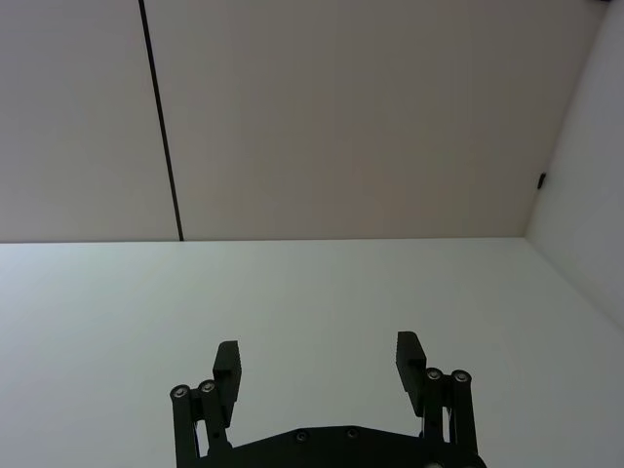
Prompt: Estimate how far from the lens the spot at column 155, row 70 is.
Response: About 35.9 cm.

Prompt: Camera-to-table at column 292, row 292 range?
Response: That's 39.3 cm.

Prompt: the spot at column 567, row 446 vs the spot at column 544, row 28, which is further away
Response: The spot at column 544, row 28 is deeper.

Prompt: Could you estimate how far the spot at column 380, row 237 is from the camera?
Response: That's 46.9 cm.

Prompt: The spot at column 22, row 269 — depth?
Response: Roughly 41.1 cm from the viewpoint.

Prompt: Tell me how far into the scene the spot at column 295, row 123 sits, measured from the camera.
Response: Looks like 39.1 cm.

